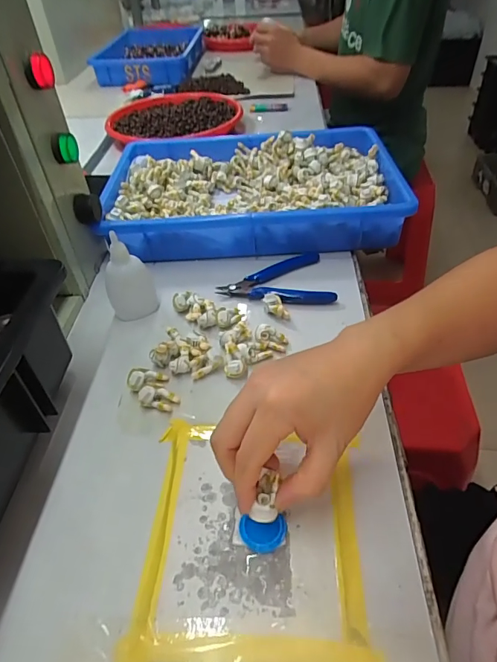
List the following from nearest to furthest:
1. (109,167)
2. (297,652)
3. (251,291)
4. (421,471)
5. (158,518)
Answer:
(297,652), (158,518), (251,291), (421,471), (109,167)

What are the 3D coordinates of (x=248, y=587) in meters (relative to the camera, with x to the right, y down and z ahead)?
(0.000, 0.153, 0.263)

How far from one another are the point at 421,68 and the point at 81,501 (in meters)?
1.114

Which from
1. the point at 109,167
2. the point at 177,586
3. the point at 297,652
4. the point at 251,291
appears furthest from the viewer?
the point at 109,167

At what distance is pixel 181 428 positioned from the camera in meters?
0.345

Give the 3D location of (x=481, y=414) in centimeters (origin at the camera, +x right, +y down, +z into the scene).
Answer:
(62.7, 22.4, 116.0)

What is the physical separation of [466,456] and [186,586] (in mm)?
475

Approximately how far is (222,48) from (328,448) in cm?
141.9

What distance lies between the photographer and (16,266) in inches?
13.10

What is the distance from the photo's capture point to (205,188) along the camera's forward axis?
0.611 metres

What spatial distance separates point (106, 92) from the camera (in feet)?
3.351

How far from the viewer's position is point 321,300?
44.1 centimetres

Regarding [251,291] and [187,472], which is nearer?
[187,472]

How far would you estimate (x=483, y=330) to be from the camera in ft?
1.115

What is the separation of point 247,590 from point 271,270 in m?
0.311

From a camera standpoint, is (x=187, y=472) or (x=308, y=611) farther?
(x=187, y=472)

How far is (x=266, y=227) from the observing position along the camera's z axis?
0.482 m

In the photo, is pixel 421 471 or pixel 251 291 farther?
pixel 421 471

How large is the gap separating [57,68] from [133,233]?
0.906m

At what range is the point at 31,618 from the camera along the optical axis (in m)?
0.262

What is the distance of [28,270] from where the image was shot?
1.083 ft

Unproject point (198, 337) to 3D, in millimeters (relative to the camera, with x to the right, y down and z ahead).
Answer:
(-47, 5, 398)

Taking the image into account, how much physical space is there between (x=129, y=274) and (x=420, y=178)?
1.052 meters
